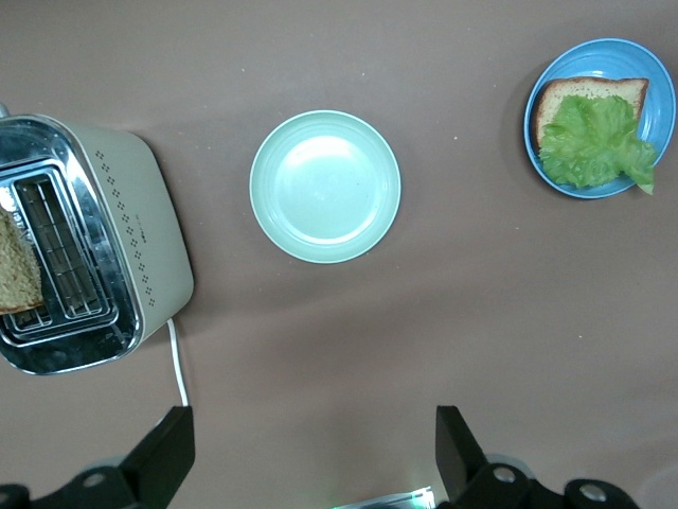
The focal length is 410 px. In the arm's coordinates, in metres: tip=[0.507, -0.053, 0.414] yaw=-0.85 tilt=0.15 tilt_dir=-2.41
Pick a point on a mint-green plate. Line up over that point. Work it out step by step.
Mint-green plate: at (325, 175)
Spot straight below the gripper: (333, 234)
Error right in the image ≈ -0.009 m
Error up in the image ≈ 0.080 m
Image right, in the arm's axes = (cos(yaw), sin(yaw)) = (cos(-0.85), sin(-0.85)) = (0.660, -0.751)
Image up, in the arm's axes = (-sin(yaw), cos(yaw)) = (0.751, 0.660)
Move = error right × image right + error up × image up = -0.009 × (0.660, -0.751) + 0.080 × (0.751, 0.660) = (0.054, 0.060) m
Target = tip + move = (0.507, -0.053) + (0.054, 0.060) = (0.561, 0.007) m
Length of the move = √(0.054² + 0.060²) = 0.081 m
Lined up already (within 0.02 m)? 0.081 ≥ 0.02, so no
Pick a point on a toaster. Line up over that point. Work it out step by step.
Toaster: at (83, 191)
Spot straight below the gripper: (333, 234)
Error right in the image ≈ -0.228 m
Error up in the image ≈ 0.077 m
Image right, in the arm's axes = (cos(yaw), sin(yaw)) = (cos(-0.85), sin(-0.85)) = (0.660, -0.751)
Image up, in the arm's axes = (-sin(yaw), cos(yaw)) = (0.751, 0.660)
Move = error right × image right + error up × image up = -0.228 × (0.660, -0.751) + 0.077 × (0.751, 0.660) = (-0.093, 0.222) m
Target = tip + move = (0.507, -0.053) + (-0.093, 0.222) = (0.414, 0.169) m
Length of the move = √((-0.093)² + 0.222²) = 0.241 m
Lined up already (within 0.02 m)? 0.241 ≥ 0.02, so no
